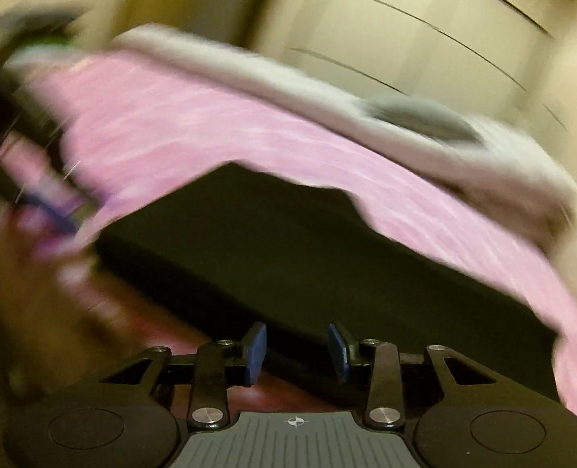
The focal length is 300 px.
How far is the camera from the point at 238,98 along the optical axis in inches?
32.51

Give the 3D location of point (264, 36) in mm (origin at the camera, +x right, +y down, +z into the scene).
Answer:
(-195, -1570, 2008)

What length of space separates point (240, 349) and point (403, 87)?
7.429ft

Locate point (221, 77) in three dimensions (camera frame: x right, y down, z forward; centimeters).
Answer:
(-23.6, -55.2, 93.7)

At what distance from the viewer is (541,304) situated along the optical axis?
0.45 meters

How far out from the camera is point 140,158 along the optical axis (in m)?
0.34

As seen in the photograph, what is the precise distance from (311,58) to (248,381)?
2.35m

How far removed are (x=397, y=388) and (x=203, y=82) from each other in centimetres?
105.1

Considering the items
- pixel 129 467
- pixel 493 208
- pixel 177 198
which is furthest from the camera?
pixel 493 208

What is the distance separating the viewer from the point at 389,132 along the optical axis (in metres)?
0.82

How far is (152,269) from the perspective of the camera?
0.21 metres

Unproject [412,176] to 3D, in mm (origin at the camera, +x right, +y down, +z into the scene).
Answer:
(353, -170, 803)

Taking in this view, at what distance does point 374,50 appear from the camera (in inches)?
71.73

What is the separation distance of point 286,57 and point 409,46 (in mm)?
915

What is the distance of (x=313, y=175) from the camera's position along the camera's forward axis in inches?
19.25

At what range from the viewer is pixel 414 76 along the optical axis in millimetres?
1814

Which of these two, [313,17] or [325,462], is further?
[313,17]

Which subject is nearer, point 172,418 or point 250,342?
point 172,418

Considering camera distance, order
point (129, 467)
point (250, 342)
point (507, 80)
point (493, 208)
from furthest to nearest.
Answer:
point (507, 80) > point (493, 208) > point (250, 342) > point (129, 467)

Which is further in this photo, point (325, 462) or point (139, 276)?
point (139, 276)

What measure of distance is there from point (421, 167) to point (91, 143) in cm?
83.0

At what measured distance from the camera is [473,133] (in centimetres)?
79.4

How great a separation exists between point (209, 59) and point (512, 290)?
1.12m
